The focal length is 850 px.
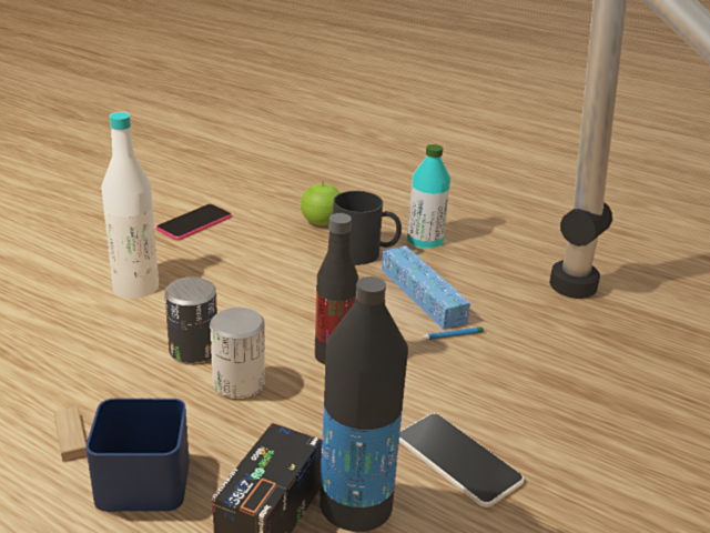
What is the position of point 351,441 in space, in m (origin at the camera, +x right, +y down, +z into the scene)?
(-0.004, 0.189, 0.924)

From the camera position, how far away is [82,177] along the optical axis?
1.779 m

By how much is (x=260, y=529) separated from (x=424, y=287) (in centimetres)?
58.2

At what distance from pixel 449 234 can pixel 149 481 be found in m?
0.839

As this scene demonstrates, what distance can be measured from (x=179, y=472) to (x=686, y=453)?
2.159ft

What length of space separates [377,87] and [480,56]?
1.542 ft

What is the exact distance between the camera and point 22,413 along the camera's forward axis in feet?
3.725

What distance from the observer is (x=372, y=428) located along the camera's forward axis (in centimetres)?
91.3

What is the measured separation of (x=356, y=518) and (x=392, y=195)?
35.63 inches

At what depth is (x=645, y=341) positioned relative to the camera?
1.359 metres

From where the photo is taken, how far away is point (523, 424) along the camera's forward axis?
1171 millimetres

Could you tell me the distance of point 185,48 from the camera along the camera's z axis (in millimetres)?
2601

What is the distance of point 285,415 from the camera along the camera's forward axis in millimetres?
1161

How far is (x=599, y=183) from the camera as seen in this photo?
1373 mm

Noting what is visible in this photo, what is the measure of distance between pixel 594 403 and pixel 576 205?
34.7cm

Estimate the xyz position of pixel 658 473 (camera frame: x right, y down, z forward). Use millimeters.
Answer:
(387, 264, 1104)

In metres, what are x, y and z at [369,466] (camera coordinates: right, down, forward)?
(0.016, 0.221, 0.942)

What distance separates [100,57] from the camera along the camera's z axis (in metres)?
2.488
